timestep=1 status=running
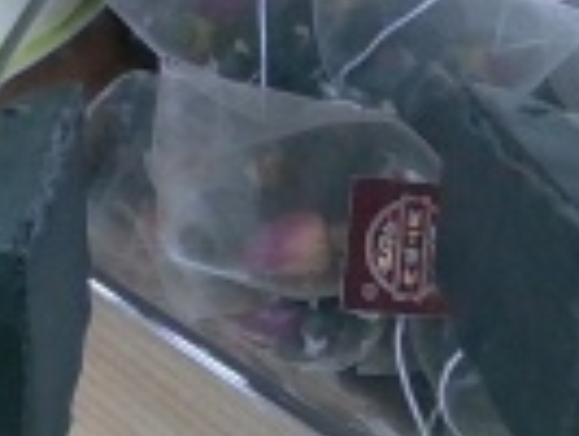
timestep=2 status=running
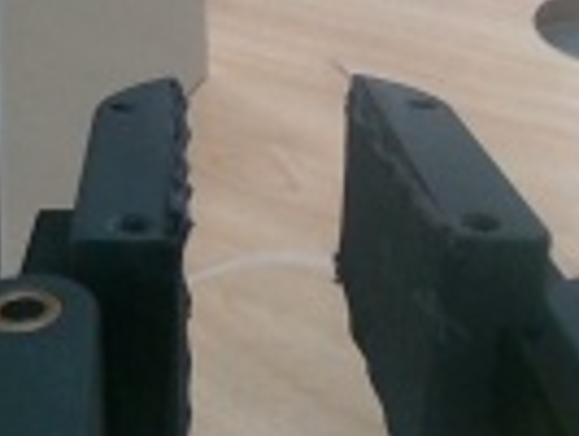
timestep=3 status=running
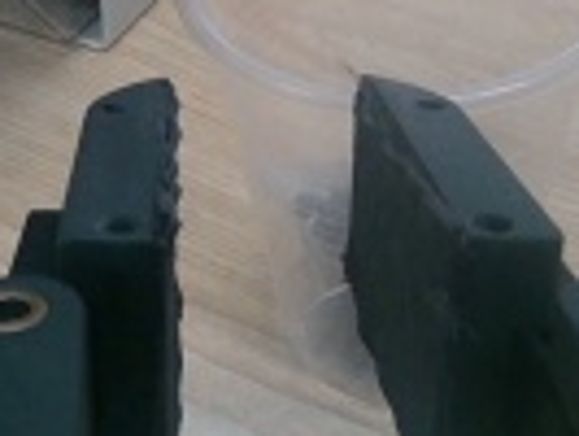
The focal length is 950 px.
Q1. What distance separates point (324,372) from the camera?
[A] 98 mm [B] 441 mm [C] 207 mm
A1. C

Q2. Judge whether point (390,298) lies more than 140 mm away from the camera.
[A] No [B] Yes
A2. A

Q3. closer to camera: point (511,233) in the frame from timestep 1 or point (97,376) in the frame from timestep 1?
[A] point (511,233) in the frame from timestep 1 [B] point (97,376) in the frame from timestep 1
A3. A

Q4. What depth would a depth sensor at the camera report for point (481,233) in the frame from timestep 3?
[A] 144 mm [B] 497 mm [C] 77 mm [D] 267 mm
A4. C

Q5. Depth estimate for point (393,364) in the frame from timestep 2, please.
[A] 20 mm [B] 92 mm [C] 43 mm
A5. B

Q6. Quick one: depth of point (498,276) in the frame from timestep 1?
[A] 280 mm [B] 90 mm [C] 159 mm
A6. B

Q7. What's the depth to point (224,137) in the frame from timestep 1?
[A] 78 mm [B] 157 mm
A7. B

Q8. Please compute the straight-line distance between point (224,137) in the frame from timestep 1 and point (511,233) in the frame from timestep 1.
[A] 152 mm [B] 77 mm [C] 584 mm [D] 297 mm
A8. B

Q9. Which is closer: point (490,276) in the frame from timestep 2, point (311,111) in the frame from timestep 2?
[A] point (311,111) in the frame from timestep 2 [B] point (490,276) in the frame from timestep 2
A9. B

